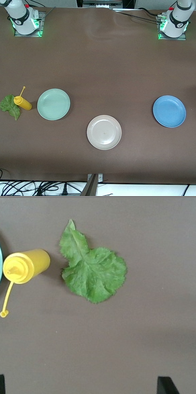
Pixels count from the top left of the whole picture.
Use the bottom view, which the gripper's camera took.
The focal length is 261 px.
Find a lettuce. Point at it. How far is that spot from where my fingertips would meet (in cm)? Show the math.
Where the fingertips would meet: at (83, 382), depth ≈ 16.4 cm
Lettuce: at (91, 270), depth ≈ 52.4 cm
Forward = object depth - fingertip depth = 52.4 - 16.4 = 36.0 cm
Right of the fingertips ≈ -0.7 cm
Down from the fingertips ≈ -9.5 cm
Straight-line distance = √(forward² + right² + down²) = √(36.0² + (-0.7)² + (-9.5)²) = 37.2 cm
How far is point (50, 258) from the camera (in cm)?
52.9
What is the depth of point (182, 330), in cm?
55.3
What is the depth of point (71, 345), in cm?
56.8
